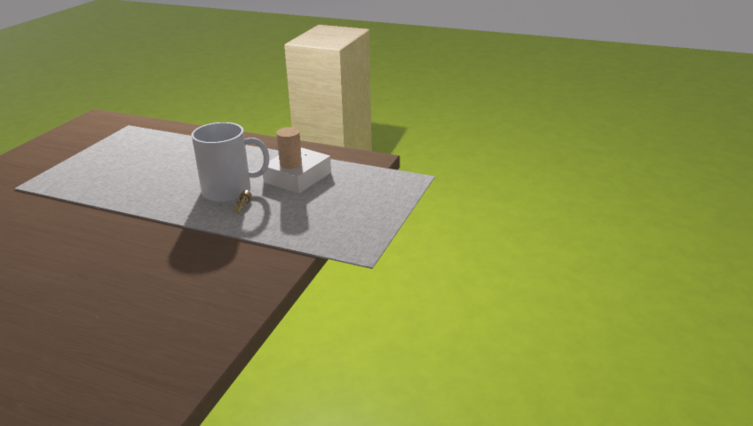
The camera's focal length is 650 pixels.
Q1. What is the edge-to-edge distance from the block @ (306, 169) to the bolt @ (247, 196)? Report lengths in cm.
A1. 6

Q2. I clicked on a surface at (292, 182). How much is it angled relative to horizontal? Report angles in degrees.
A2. 90

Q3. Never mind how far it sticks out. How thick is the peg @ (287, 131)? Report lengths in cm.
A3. 4

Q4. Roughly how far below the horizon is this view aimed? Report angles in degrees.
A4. 31

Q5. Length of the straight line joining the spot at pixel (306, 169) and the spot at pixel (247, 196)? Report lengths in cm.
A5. 11

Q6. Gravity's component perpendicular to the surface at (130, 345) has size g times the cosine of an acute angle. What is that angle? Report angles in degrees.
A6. 0

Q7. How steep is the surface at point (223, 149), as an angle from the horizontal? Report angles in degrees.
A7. 90

